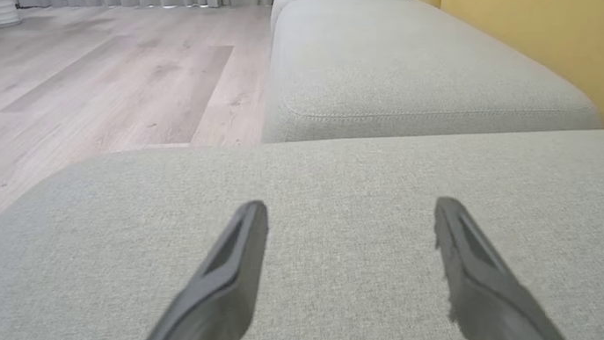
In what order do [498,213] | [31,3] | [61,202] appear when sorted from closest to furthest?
[498,213] → [61,202] → [31,3]

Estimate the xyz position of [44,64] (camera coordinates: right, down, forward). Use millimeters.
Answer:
(-1216, -501, 2151)

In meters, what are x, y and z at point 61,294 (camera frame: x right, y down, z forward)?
(-0.155, 0.081, 0.290)

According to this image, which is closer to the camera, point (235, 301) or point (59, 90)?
point (235, 301)

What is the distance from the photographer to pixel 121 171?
1.460 feet

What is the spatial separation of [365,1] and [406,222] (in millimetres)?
1210

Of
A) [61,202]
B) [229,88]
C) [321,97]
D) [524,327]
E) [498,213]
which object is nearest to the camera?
[524,327]

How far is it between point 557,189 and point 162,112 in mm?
1438

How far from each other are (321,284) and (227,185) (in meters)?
0.156

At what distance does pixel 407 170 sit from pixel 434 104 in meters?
0.297

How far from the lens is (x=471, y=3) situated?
127.4 cm

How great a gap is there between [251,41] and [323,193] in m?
2.278

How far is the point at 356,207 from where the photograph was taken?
0.344 metres

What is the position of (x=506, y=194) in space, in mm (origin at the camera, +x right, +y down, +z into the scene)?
(172, 21, 345)

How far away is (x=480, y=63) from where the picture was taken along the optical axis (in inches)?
29.60

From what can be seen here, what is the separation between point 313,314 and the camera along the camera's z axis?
0.832 feet

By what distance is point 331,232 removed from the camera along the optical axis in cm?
31.9

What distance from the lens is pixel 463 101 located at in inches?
25.72

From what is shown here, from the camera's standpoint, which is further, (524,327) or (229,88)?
(229,88)

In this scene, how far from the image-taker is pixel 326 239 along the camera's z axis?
31.2cm

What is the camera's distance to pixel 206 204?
36.9 centimetres

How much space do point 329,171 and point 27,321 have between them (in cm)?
25.1

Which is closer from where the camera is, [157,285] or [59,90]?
[157,285]
